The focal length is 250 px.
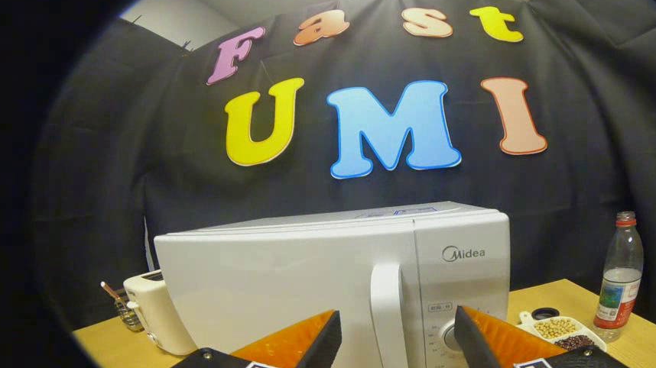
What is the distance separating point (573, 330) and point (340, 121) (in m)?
0.74

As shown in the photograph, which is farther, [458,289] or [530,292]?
[530,292]

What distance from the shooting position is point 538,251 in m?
0.45

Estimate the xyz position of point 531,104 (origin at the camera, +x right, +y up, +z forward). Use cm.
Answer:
(56.2, 30.2, 52.2)

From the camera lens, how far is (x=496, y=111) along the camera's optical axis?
55.5 cm

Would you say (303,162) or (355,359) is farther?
(303,162)

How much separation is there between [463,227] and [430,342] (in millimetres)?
112

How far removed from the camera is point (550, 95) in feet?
1.62

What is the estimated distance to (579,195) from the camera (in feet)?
1.39

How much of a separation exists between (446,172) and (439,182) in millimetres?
36

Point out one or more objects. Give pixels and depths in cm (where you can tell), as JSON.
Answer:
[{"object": "microwave", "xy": [300, 302], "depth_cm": 18.1}, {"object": "round knob", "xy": [449, 337]}, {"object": "clear plastic bottle", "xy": [619, 276]}]

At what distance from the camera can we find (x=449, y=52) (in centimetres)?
63.2

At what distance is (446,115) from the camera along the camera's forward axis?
59.9cm

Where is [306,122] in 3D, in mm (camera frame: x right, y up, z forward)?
(-72, 208, 728)

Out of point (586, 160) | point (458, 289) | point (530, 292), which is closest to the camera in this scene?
point (458, 289)

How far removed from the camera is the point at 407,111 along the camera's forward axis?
25.02 inches

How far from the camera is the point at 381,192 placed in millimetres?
625

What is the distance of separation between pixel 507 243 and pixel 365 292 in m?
0.11
